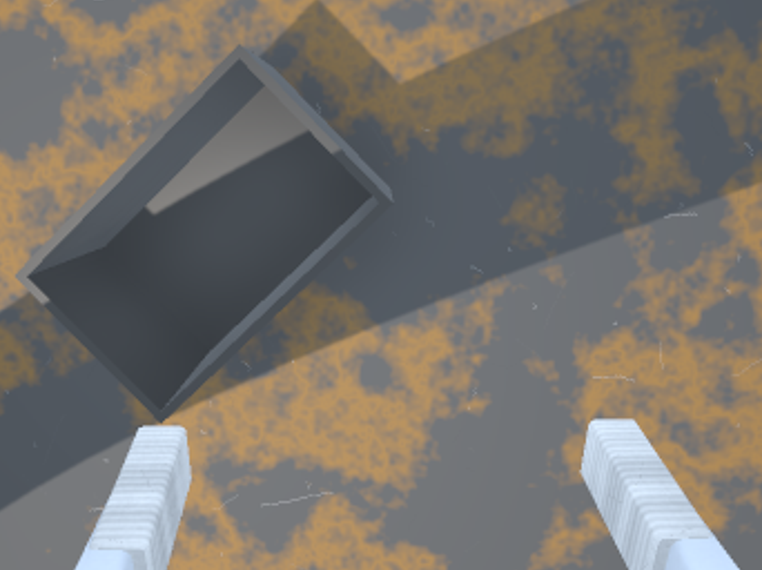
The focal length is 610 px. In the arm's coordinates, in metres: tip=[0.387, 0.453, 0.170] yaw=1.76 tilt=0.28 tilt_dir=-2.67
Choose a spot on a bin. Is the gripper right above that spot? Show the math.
Bin: pixel (206, 232)
Going straight down, the gripper lands at: (383, 270)
Gap right in the image ≈ -0.079 m
Gap up in the image ≈ 0.017 m
Image right, in the arm's axes = (cos(yaw), sin(yaw)) = (cos(1.76), sin(1.76)) = (-0.188, 0.982)
Image up, in the arm's axes = (-sin(yaw), cos(yaw)) = (-0.982, -0.188)
Move = gap right × image right + gap up × image up = -0.079 × (-0.188, 0.982) + 0.017 × (-0.982, -0.188) = (-0.002, -0.081) m
New position = tip + move = (0.387, 0.453) + (-0.002, -0.081) = (0.385, 0.372) m
Length of the move = √((-0.002)² + (-0.081)²) = 0.081 m
Lined up (within 0.02 m)? 0.081 ≥ 0.02, so no
